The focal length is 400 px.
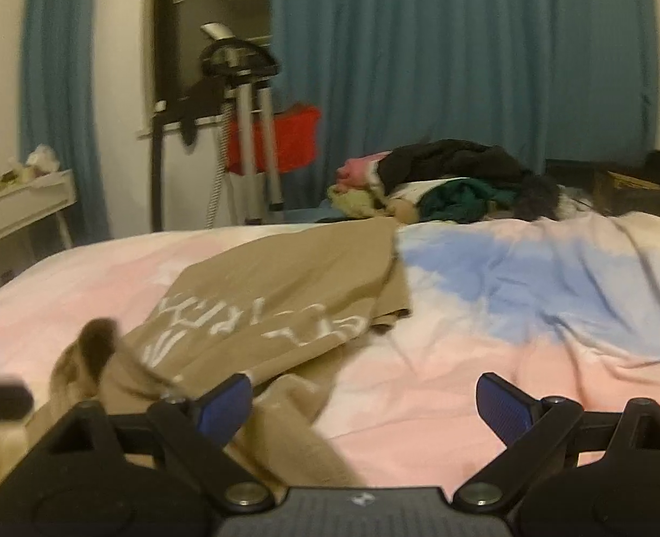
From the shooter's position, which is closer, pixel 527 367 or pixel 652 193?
pixel 527 367

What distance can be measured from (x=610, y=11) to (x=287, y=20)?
146.7 centimetres

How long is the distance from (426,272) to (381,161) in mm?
855

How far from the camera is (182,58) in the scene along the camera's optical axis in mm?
1679

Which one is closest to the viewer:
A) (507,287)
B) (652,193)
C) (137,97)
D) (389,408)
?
(389,408)

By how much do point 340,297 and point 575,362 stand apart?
208 millimetres

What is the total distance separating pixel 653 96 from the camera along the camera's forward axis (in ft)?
4.385

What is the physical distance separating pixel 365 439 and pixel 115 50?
6.722 ft

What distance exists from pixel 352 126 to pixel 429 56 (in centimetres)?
43.4

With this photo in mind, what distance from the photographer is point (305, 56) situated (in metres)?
1.439

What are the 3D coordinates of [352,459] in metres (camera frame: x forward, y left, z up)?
(0.219, -0.012, -0.113)

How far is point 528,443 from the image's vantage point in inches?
2.63

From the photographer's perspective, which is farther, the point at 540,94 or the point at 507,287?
the point at 540,94

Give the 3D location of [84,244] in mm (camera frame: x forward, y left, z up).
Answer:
(1767, 1252, 132)

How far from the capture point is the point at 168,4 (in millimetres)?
1565

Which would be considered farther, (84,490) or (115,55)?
(115,55)

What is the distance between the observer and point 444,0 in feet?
4.340

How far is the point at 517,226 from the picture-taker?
21.67 inches

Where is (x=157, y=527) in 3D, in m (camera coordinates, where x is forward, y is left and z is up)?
(0.046, 0.026, -0.037)

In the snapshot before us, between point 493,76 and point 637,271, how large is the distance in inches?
52.60

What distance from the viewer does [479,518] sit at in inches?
1.89

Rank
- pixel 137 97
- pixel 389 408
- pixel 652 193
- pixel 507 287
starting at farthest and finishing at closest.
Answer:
pixel 137 97, pixel 652 193, pixel 507 287, pixel 389 408

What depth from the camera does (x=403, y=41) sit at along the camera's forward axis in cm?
140.6
